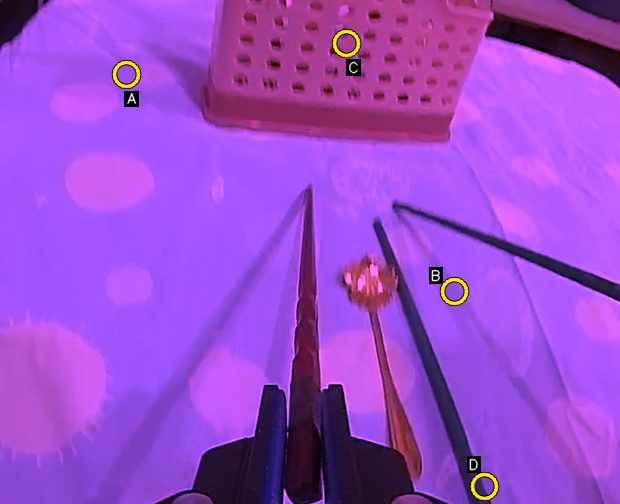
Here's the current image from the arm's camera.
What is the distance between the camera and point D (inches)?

Point D sits about 8.3 inches away.

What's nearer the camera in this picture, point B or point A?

The nearer one is point B.

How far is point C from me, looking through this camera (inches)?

Point C sits about 13.0 inches away.

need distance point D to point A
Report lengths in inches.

Looks like 14.1 inches.

